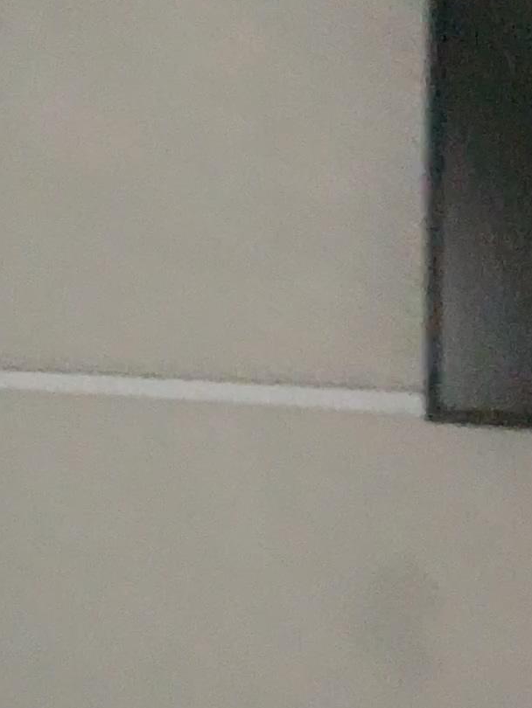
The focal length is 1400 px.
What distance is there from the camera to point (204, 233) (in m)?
2.19

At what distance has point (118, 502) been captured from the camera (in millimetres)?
2320

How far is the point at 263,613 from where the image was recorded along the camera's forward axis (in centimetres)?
220

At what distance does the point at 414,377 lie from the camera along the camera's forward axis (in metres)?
2.01

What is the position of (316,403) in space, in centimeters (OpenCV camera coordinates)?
(8, 8, 211)

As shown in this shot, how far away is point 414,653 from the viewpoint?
6.79 ft

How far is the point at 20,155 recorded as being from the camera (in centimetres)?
236

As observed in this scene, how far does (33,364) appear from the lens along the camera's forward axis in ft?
7.82

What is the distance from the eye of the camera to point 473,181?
6.10 feet

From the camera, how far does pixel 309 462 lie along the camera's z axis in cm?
213
